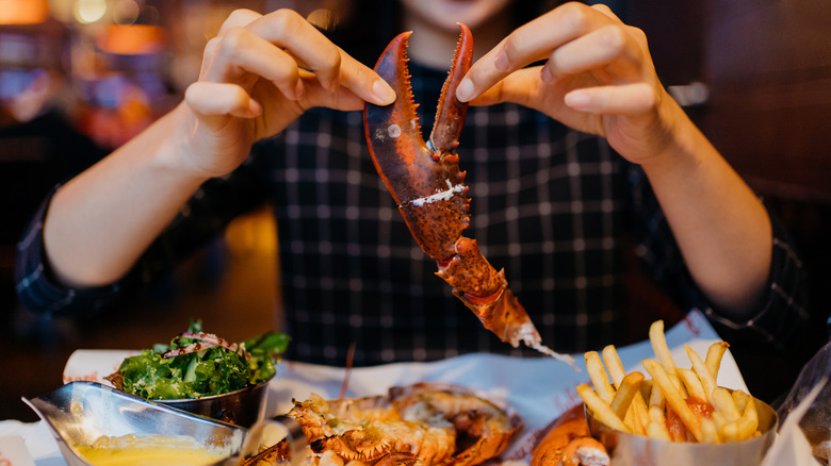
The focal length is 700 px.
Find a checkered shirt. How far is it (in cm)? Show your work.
Position in the image: (390, 277)
Edges: (28, 234), (795, 255)
Size in the image = sqrt((795 - 28)**2 + (255 - 234)**2) = 767 px
True size ~ 58.0 cm
Distance from the camera = focal length * true size / size in the image = 700 * 58.0 / 767 = 52.9 cm
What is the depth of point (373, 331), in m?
0.53
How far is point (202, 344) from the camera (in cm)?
28.5
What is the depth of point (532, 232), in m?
0.52
